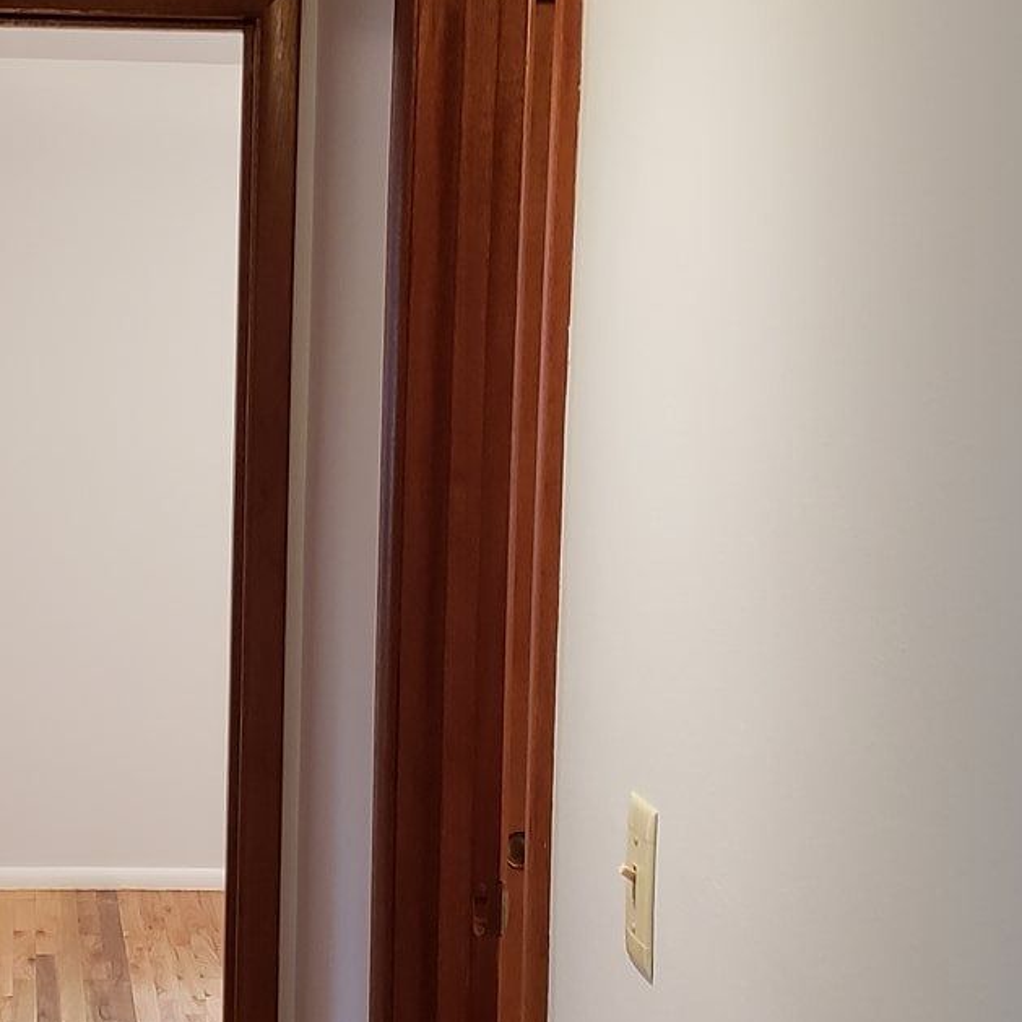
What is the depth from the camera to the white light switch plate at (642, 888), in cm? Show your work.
Edges: (641, 797), (636, 971)
Real size across the line of sight ~ 11.7 cm
Size in pixels = sqrt((641 - 636)**2 + (971 - 797)**2) = 174 px
Focal length ~ 2330 px
Distance = focal length * real size / size in pixels = 2330 * 11.7 / 174 = 156.7 cm
